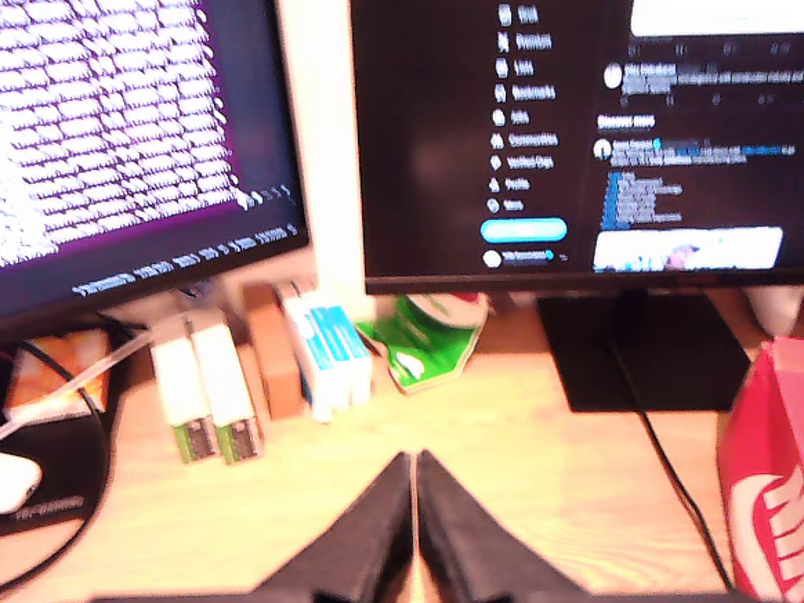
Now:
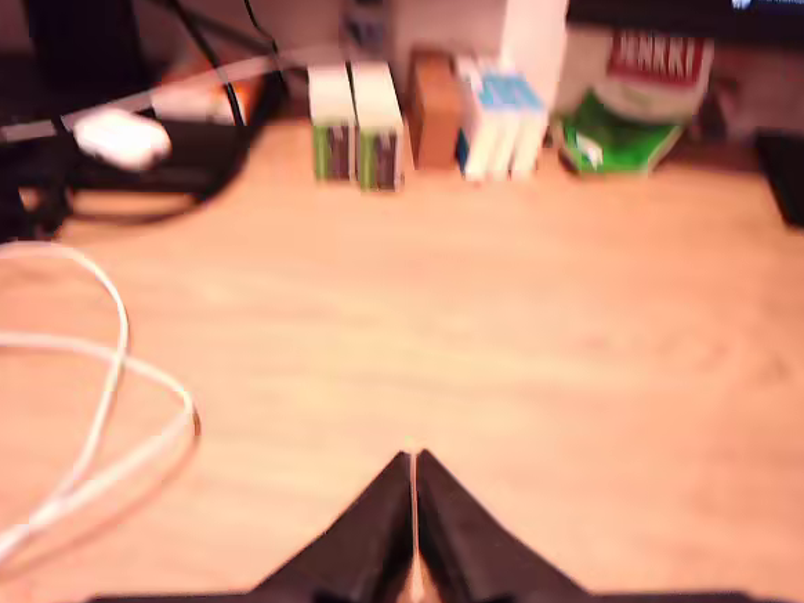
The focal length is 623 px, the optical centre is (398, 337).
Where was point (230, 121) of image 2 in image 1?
[89, 415]
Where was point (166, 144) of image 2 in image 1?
[37, 476]
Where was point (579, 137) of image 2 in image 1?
[400, 356]
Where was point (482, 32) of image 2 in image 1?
[298, 264]
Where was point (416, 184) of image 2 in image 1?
[274, 437]
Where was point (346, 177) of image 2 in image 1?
[210, 454]
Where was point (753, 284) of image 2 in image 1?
[554, 484]
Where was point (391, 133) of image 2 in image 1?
[242, 420]
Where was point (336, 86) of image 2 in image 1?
[180, 362]
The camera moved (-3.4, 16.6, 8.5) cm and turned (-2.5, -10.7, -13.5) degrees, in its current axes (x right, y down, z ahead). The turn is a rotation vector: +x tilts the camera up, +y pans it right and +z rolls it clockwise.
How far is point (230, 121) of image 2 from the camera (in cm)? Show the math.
In image 1: (89, 415)
Lens distortion: small
With the camera's turn undone = (89, 415) rotated by (2.5, 10.7, 13.5) degrees = (217, 327)
Parallax in y = 327 - 121 = 206 px
Pixels from centre = 327 - 337 = -10 px
Depth = (focal length * move down - pixels from centre * move ahead) / parallax = (623 * 16.6 - (-10) * 8.5) / 206 = (10341.8 - (-85)) / 206 = 10426.8 / 206 = 50.6 cm
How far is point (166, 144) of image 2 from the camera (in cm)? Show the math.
In image 1: (37, 476)
Lens distortion: small
With the camera's turn undone = (37, 476) rotated by (2.5, 10.7, 13.5) degrees = (163, 370)
Parallax in y = 370 - 144 = 226 px
Pixels from centre = 370 - 337 = 33 px
Depth = (focal length * move down - pixels from centre * move ahead) / parallax = (623 * 16.6 - 33 * 8.5) / 226 = (10341.8 - 280.5) / 226 = 10061.3 / 226 = 44.5 cm
